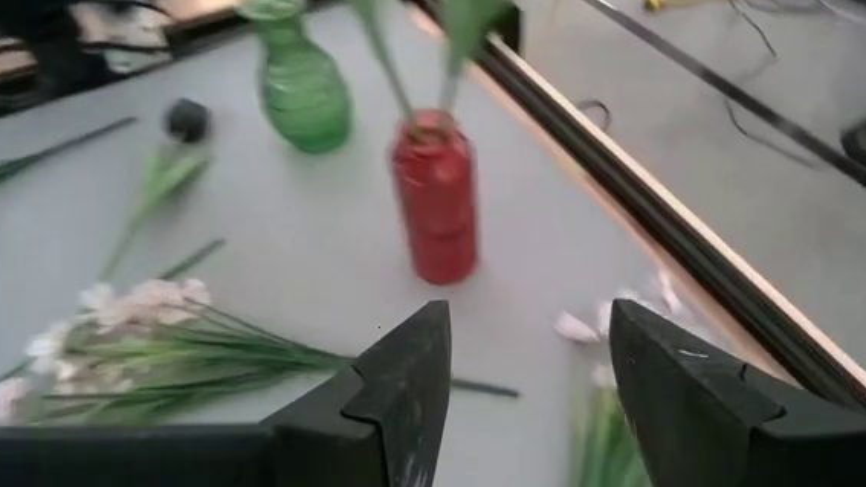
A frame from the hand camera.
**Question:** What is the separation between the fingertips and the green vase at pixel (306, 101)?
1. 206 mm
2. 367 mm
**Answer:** 2

